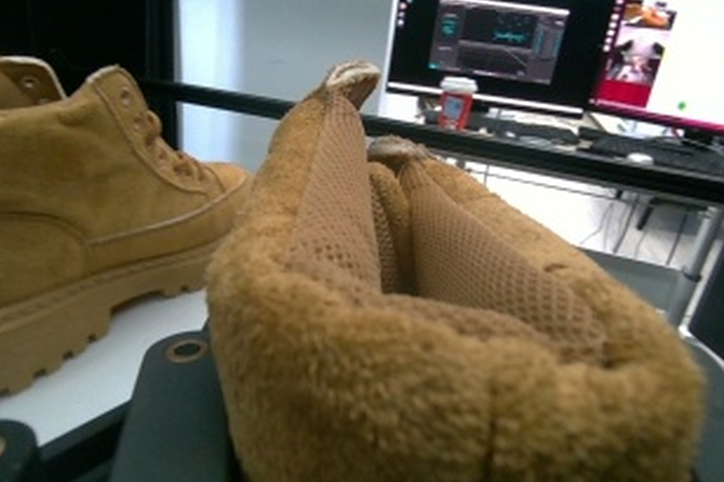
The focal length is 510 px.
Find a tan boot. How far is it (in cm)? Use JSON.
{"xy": [48, 217], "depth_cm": 23.4}
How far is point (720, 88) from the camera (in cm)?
132.2
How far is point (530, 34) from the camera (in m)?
1.480
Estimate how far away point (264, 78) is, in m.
1.684
